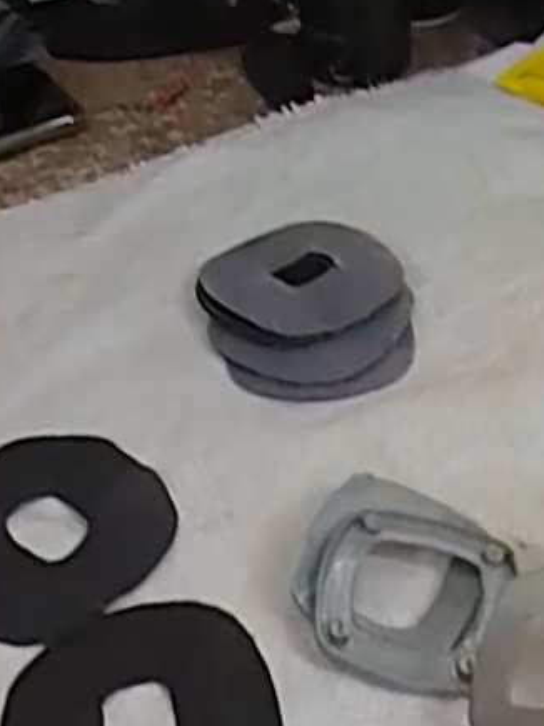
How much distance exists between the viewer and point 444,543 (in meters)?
0.354

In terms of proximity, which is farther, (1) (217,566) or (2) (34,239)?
(2) (34,239)

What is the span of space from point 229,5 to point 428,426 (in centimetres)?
41.9

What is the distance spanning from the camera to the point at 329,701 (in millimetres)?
326

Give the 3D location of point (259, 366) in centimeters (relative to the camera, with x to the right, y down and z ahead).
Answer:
(-0.5, 0.1, 42.9)

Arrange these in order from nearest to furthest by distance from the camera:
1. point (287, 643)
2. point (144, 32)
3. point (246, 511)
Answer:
point (287, 643)
point (246, 511)
point (144, 32)

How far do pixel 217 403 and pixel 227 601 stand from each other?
0.293ft

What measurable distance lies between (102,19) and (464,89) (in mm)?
246

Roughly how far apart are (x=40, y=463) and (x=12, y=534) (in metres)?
0.033

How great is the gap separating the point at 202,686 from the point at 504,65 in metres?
0.419

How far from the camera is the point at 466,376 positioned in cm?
41.8

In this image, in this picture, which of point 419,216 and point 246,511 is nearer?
point 246,511

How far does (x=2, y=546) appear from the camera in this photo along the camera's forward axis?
1.220 feet

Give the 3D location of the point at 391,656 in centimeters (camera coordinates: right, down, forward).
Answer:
(3.7, 8.9, 33.2)

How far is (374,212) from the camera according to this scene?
1.687ft

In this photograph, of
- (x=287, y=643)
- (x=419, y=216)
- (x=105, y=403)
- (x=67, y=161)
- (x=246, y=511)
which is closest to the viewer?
(x=287, y=643)

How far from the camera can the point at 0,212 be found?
53.3 cm

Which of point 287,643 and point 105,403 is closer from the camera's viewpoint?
point 287,643

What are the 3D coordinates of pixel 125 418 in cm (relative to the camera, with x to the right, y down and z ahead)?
(-5.4, 2.0, 41.2)

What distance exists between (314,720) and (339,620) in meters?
0.029

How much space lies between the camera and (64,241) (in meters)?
0.513

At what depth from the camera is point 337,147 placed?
1.828ft

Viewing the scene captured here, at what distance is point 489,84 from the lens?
60.1 cm
